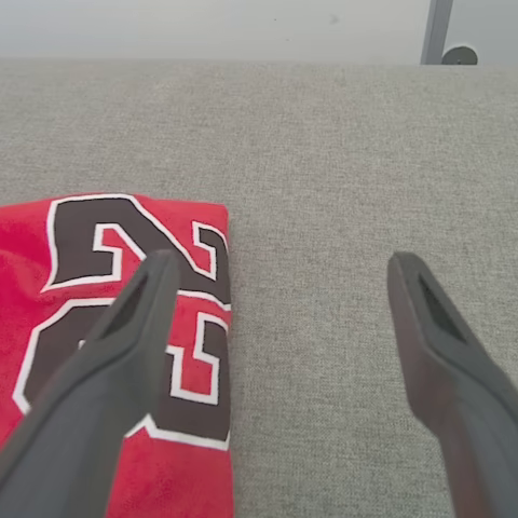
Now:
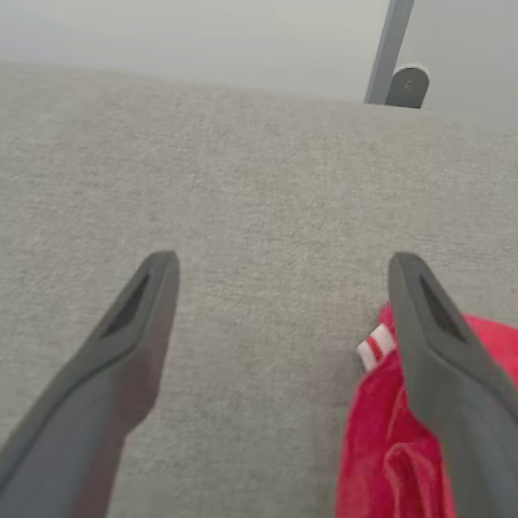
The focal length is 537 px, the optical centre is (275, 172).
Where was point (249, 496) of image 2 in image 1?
[352, 309]
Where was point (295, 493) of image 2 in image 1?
[387, 306]
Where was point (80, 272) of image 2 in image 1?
[205, 178]
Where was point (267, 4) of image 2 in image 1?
out of view
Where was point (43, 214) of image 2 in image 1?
[171, 144]
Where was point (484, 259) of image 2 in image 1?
out of view
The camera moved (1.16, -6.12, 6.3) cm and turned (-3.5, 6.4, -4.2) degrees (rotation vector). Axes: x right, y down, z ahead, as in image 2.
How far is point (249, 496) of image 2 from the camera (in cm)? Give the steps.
Match in image 1: (352, 309)
Lens distortion: small
Without the rotation = (352, 309) rotated by (3.5, -6.4, 4.2) degrees = (282, 276)
Parallax in y = 276 - 496 = -220 px
Pixels from centre = 276 - 172 = 104 px
Depth = (focal length * move down - pixels from centre * move ahead) / parallax = (537 * (-6.12) - 104 * 6.3) / (-220) = (-3286.44 - 655.2) / (-220) = -3941.64 / (-220) = 17.9 cm
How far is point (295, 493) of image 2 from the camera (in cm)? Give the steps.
Match in image 1: (387, 306)
Lens distortion: small
Without the rotation = (387, 306) rotated by (3.5, -6.4, 4.2) degrees = (316, 275)
Parallax in y = 275 - 493 = -218 px
Pixels from centre = 275 - 172 = 103 px
Depth = (focal length * move down - pixels from centre * move ahead) / parallax = (537 * (-6.12) - 103 * 6.3) / (-218) = (-3286.44 - 648.9) / (-218) = -3935.34 / (-218) = 18.1 cm
